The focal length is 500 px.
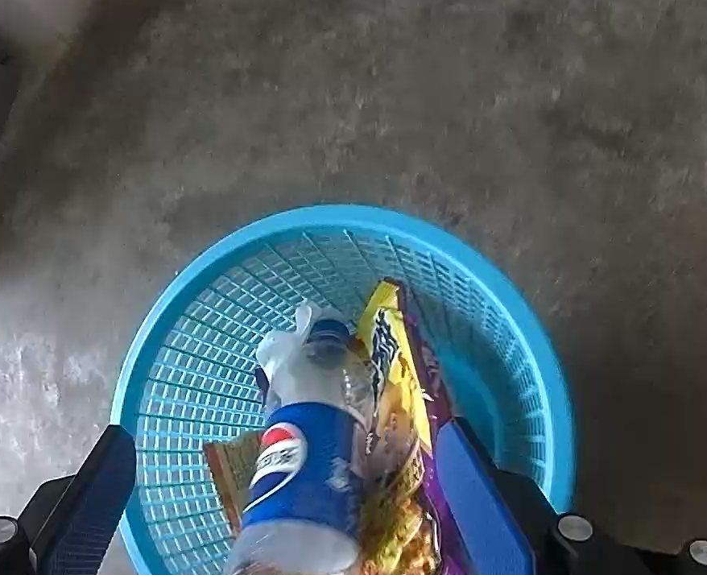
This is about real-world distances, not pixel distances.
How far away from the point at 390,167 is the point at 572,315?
22.8 cm

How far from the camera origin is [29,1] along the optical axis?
29.31 inches

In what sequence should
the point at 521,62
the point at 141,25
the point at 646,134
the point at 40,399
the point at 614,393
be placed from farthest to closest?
the point at 141,25 > the point at 40,399 > the point at 521,62 > the point at 646,134 > the point at 614,393

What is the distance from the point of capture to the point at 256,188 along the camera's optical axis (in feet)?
1.777

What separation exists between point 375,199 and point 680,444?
0.364m

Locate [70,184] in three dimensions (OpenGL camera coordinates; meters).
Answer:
(-0.441, 0.170, -0.682)

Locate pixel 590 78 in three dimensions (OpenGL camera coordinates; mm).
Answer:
(252, 214, -442)

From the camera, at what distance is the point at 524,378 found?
0.699 feet

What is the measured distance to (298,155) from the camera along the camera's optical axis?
0.535m

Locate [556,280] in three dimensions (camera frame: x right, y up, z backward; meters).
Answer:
(0.176, 0.007, -0.405)

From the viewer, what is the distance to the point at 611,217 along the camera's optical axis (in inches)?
15.80

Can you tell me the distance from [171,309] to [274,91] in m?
0.401

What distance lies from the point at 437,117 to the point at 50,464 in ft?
2.111

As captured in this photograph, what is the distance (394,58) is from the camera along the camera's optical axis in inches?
20.79

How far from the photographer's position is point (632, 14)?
44.2 cm

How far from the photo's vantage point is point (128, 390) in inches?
10.33

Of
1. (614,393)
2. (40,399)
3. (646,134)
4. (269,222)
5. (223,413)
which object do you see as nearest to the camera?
(269,222)

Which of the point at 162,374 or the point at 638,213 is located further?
the point at 638,213

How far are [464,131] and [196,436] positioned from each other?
37.4cm

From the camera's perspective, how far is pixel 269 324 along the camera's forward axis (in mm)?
307

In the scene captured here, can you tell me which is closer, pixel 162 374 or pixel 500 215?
pixel 162 374

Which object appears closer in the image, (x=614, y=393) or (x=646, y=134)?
(x=614, y=393)

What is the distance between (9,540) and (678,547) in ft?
1.464
